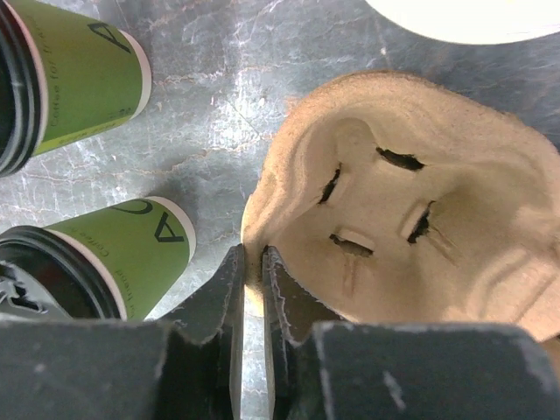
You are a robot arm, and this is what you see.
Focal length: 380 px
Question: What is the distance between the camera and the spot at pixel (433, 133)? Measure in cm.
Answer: Approximately 12.9 centimeters.

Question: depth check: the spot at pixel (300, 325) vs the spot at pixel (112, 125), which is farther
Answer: Probably the spot at pixel (112, 125).

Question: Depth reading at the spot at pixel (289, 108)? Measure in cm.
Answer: I'd estimate 22.6 centimeters.

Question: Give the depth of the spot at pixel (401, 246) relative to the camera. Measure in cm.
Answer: Looks like 19.0 centimeters.

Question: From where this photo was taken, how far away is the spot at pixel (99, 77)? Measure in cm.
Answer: Looks like 19.1 centimeters.

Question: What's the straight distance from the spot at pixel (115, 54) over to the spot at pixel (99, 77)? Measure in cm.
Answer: My estimate is 2.4 centimeters.

